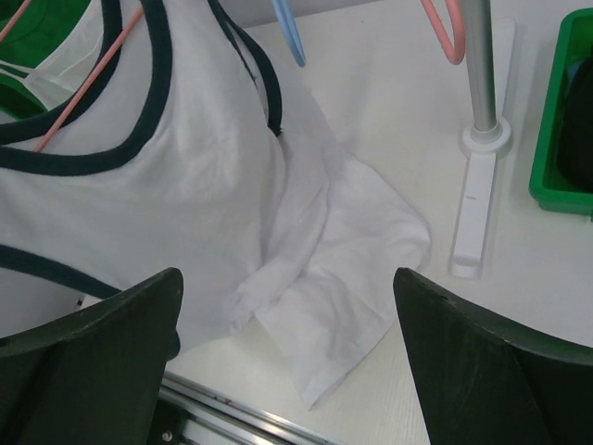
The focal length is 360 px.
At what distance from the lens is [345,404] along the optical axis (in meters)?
0.427

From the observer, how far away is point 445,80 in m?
0.535

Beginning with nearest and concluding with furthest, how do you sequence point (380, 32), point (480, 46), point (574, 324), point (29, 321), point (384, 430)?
1. point (480, 46)
2. point (574, 324)
3. point (384, 430)
4. point (380, 32)
5. point (29, 321)

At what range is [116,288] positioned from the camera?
13.64 inches

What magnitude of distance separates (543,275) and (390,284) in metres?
0.165

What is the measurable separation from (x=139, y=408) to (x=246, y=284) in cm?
39.8

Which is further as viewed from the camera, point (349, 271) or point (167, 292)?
point (349, 271)

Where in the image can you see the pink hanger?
[83,88]

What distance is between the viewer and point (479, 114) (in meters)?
0.412

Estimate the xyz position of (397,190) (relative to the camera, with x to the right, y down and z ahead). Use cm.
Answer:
(13.9, -4.8, 50.2)

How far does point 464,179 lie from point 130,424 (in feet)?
1.530

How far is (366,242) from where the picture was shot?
493 mm

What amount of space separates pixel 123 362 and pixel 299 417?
40.3 cm

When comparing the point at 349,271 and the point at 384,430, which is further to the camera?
the point at 349,271

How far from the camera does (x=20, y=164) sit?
0.263m

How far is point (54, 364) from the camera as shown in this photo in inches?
2.69

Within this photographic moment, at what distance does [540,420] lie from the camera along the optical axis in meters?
0.063

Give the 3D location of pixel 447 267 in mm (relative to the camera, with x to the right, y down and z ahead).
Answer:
(183, 51, 436)
